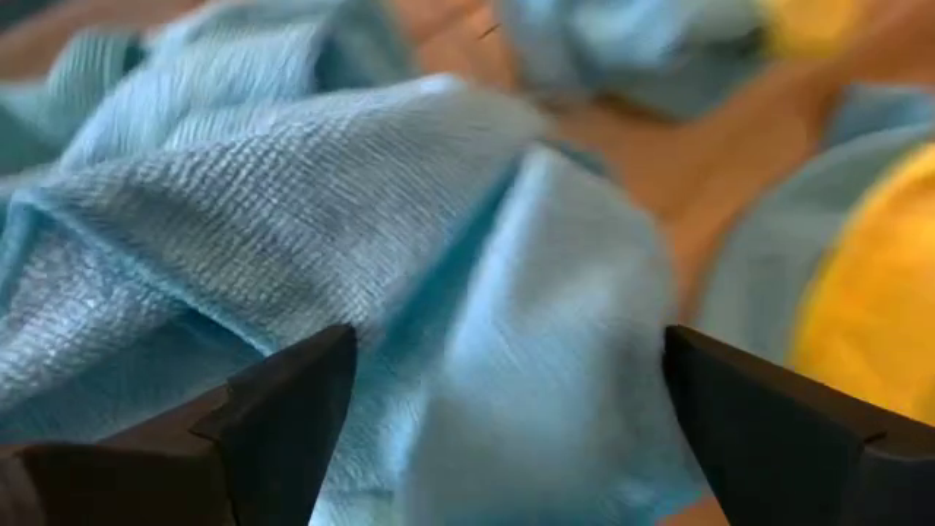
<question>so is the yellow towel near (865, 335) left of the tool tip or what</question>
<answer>No.</answer>
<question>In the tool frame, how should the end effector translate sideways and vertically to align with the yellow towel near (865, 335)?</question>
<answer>Right by 20.5 cm; down by 6.7 cm.</answer>
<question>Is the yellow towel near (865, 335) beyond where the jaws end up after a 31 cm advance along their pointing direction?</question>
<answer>No.</answer>
